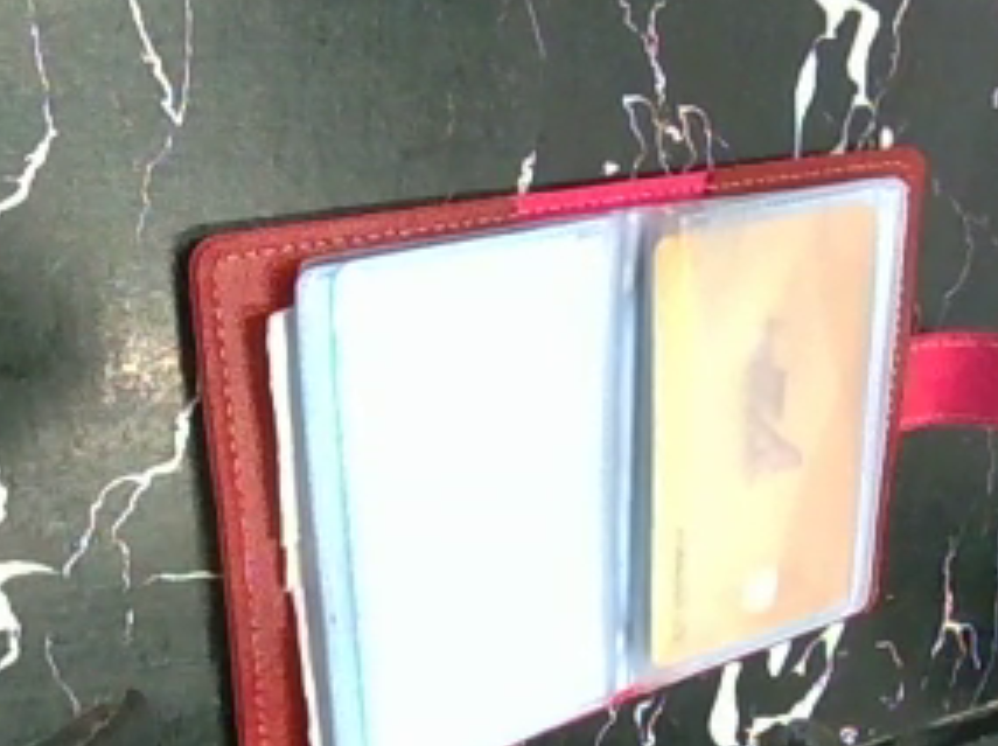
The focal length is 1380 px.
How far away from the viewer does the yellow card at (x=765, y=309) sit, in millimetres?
258 mm.
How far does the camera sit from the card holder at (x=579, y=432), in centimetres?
24.2 cm.
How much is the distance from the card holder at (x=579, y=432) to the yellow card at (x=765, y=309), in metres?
0.047 m.
